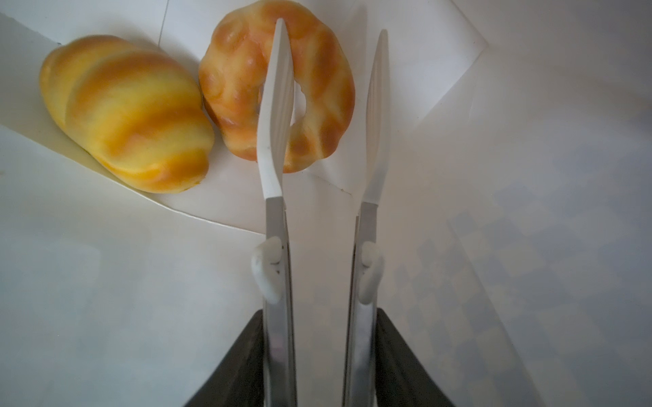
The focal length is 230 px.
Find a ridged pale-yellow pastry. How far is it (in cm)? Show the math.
Pixel: (123, 98)
Edges: (92, 156), (173, 60)
Apparent size = sqrt((173 - 92)^2 + (156 - 60)^2) = 126 px
Actual size: about 7.1 cm
Distance from the camera = focal length * actual size / apparent size = 230 * 7.1 / 126 = 13.0 cm
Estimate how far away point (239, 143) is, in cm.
16.1
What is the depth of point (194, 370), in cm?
19.4
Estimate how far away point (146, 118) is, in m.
0.129
